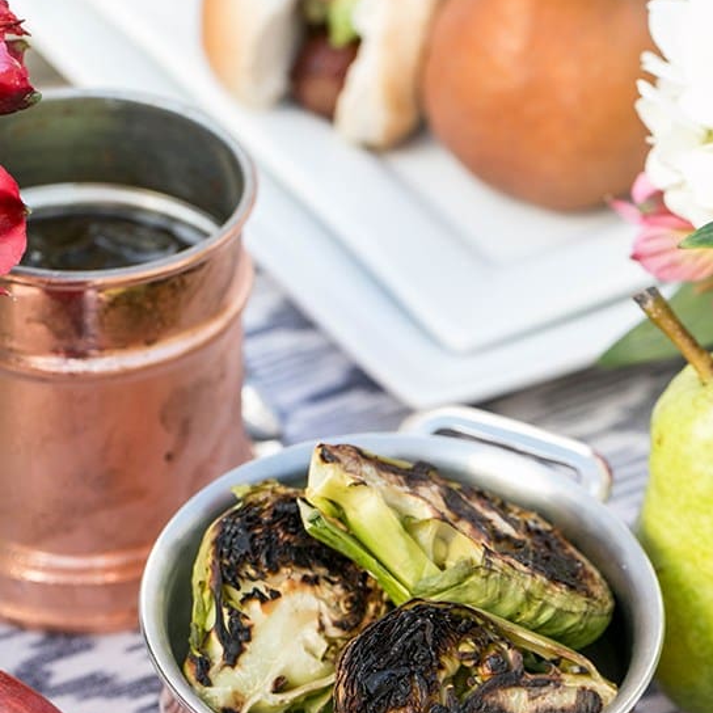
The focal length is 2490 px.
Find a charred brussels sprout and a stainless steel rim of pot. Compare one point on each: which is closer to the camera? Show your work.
Charred brussels sprout: pixel (452, 544), depth ≈ 45.8 cm
Stainless steel rim of pot: pixel (471, 472), depth ≈ 50.5 cm
Compare the depths: 45.8 < 50.5
Answer: charred brussels sprout
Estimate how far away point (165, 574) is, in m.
0.475
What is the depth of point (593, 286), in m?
0.631
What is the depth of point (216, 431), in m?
0.538
